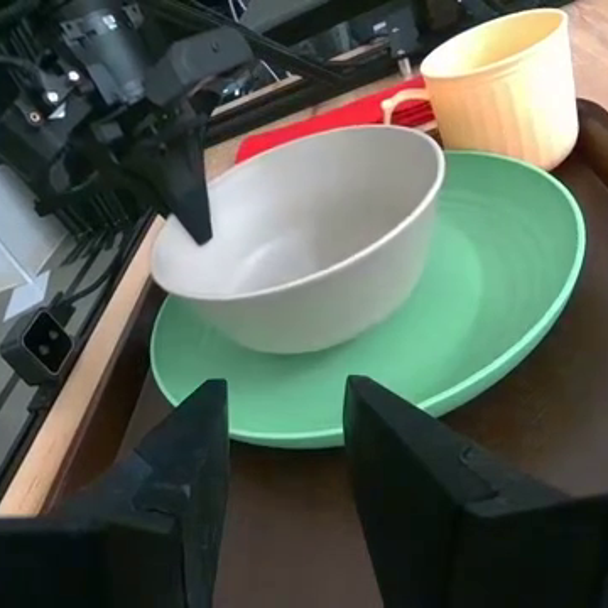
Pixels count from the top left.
From the fingertips, the distance to the bowl at pixel <306, 237> comes to 28.5 cm.
